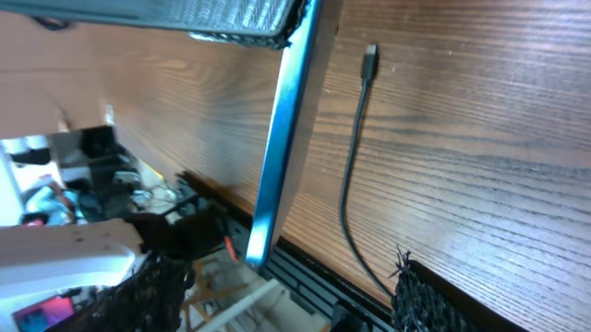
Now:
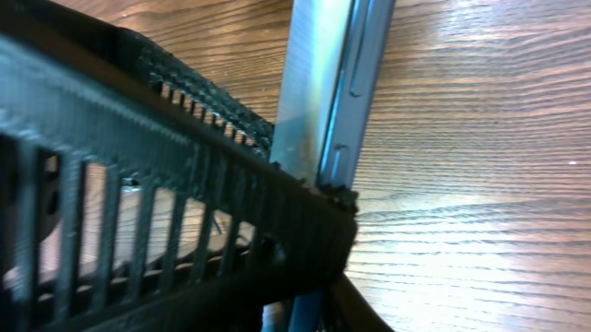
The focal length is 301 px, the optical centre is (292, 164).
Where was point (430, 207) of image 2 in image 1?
[575, 167]
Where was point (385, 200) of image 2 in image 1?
[518, 147]
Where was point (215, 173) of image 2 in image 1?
moved
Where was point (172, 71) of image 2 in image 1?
moved
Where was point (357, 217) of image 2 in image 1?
[476, 157]
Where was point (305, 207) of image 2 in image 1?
moved
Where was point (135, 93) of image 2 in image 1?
moved
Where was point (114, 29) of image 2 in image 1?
moved
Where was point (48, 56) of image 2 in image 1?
moved
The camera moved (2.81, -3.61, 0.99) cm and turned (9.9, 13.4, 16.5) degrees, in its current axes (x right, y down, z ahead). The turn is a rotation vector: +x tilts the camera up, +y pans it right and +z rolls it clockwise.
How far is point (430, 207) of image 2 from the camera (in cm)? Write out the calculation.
Same point in image 1: (575, 167)
Lens distortion: small
Corrected for the turn = (575, 167) rotated by (-9.9, -13.4, -16.5) degrees = (463, 155)
Disparity in y = 155 − 207 = -52 px
Pixels from centre = 155 − 164 = -9 px
Depth = (focal length × move down − pixels from centre × move ahead) ÷ disparity = (301 × (-3.61) − (-9) × 0.99) ÷ (-52) = (-1086.61 − (-8.91)) ÷ (-52) = -1077.7 ÷ (-52) = 20.7 cm
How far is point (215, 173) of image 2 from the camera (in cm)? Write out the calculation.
Same point in image 1: it moved, so can't triangulate
Depth by eye ≈ 4.5 cm
